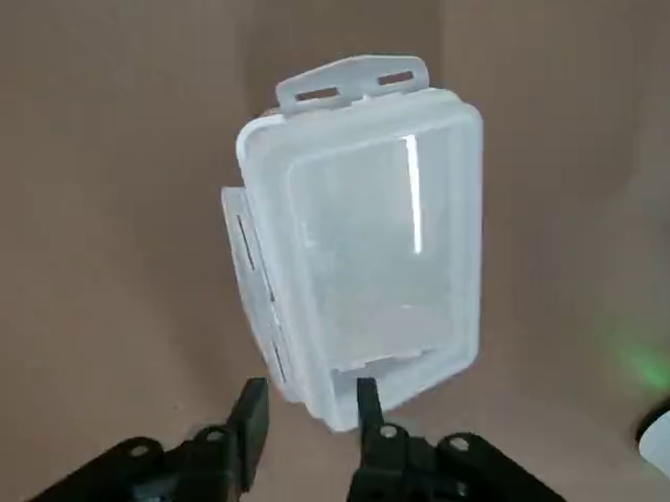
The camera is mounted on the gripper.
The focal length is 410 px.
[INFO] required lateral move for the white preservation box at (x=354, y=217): right
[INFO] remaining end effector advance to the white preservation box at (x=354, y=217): 13 centimetres
